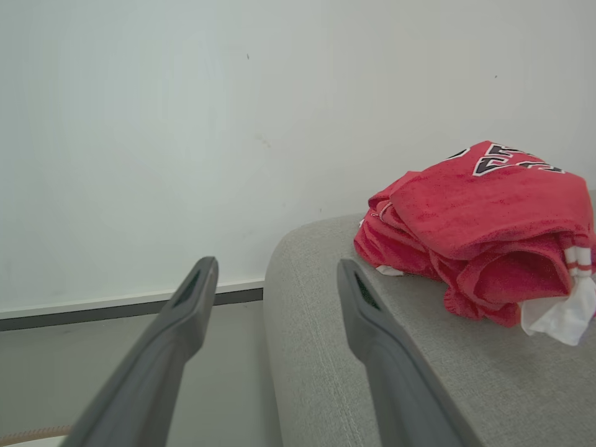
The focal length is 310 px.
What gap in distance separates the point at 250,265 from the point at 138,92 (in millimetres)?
450

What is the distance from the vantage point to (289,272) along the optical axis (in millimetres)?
407

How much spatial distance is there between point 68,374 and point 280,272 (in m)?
0.573

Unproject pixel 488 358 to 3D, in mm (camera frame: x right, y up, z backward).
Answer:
(146, -103, -228)

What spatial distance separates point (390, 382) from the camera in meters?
0.065

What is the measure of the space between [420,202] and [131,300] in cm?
73.7

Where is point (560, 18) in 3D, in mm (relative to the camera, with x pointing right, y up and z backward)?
(566, 444, -674)

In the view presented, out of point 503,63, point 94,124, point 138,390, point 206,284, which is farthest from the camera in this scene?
point 503,63

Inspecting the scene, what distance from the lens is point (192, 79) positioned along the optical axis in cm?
58.6

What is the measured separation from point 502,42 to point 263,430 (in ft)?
3.013

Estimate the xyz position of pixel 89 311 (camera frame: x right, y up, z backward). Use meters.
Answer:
(-0.542, -0.227, -0.726)

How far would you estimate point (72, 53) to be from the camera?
52.9 cm

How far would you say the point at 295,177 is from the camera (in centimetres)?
70.4

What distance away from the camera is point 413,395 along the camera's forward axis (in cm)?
6.0

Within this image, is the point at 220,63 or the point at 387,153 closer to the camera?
the point at 220,63

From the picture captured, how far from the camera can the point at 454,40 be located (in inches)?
25.69

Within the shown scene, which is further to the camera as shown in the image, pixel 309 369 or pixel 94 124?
pixel 94 124

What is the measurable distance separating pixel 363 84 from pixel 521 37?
0.364m

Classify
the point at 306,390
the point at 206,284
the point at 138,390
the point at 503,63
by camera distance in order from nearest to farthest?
the point at 138,390 < the point at 206,284 < the point at 306,390 < the point at 503,63

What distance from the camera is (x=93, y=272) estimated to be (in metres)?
0.696

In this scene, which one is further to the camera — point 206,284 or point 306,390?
point 306,390

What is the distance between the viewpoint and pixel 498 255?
0.681 feet

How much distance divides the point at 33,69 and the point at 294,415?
2.342 feet
